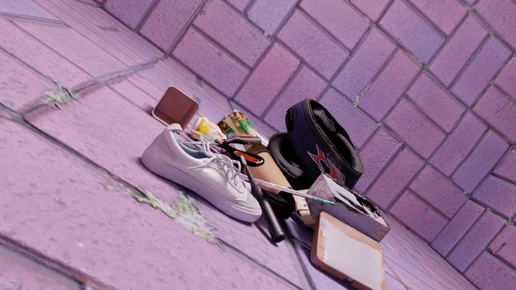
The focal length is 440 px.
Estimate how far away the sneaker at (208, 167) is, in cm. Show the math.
Edges: (150, 143), (261, 213)
Real size across the line of sight ~ 23.0 cm
Size in pixels = sqrt((261 - 150)**2 + (213 - 143)**2) = 131 px
Depth = focal length * real size / size in pixels = 440 * 23.0 / 131 = 77.3 cm
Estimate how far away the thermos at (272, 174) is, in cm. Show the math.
Edges: (263, 149), (288, 187)
Real size across the line of sight ~ 11.7 cm
Size in pixels = sqrt((288 - 263)**2 + (187 - 149)**2) = 45 px
Depth = focal length * real size / size in pixels = 440 * 11.7 / 45 = 114.4 cm
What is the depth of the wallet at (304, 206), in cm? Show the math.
Edges: (302, 189), (309, 227)
Real size across the line of sight ~ 9.6 cm
Size in pixels = sqrt((309 - 302)**2 + (227 - 189)**2) = 39 px
Depth = focal length * real size / size in pixels = 440 * 9.6 / 39 = 108.3 cm
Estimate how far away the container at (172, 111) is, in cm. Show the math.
Edges: (160, 98), (191, 119)
Real size across the line of sight ~ 9.4 cm
Size in pixels = sqrt((191 - 160)**2 + (119 - 98)**2) = 37 px
Depth = focal length * real size / size in pixels = 440 * 9.4 / 37 = 111.8 cm
